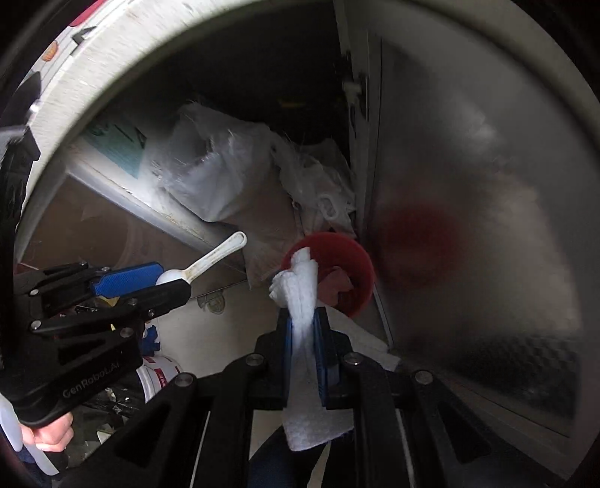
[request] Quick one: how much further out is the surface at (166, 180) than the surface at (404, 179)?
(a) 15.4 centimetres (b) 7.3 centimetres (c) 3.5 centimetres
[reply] b
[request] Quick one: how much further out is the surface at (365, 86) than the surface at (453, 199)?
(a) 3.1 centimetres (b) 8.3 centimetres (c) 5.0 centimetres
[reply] a
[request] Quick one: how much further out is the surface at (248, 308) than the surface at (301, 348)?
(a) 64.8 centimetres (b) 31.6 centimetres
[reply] a
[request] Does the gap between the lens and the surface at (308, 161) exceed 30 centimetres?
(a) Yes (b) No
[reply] a
